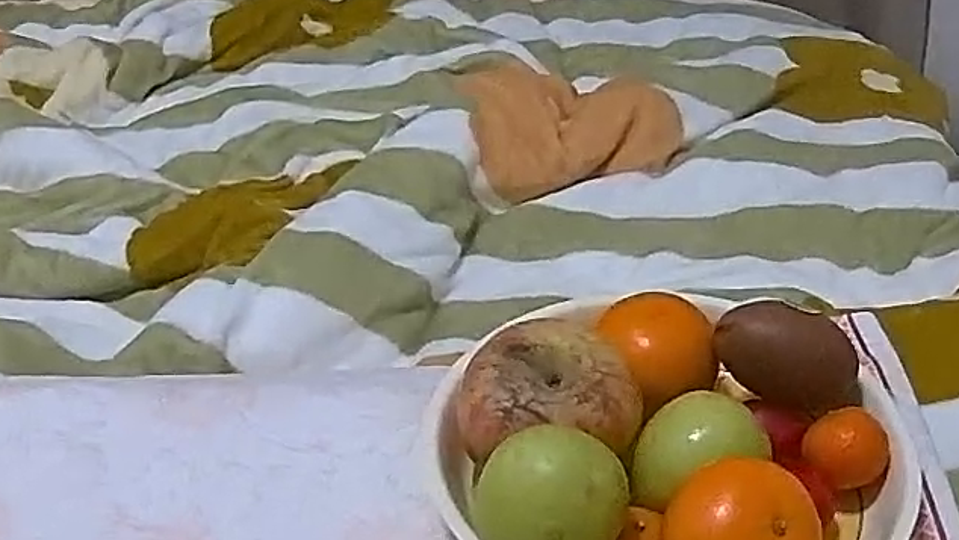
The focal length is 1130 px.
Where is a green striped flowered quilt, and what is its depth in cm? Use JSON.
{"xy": [177, 162], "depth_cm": 106.0}
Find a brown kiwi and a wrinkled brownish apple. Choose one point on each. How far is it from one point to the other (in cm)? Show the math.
Brown kiwi: at (782, 354), depth: about 44.9 cm
Wrinkled brownish apple: at (548, 368), depth: about 42.7 cm
Difference in the image plane: about 9.7 cm
Depth difference = 44.9 - 42.7 = 2.2 cm
Total distance = sqrt(difference in the image plane^2 + depth difference^2) = sqrt(9.7^2 + 2.2^2) = 9.9 cm
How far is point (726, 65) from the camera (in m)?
1.152
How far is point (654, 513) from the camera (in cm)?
40.8
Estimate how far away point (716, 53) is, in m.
1.205
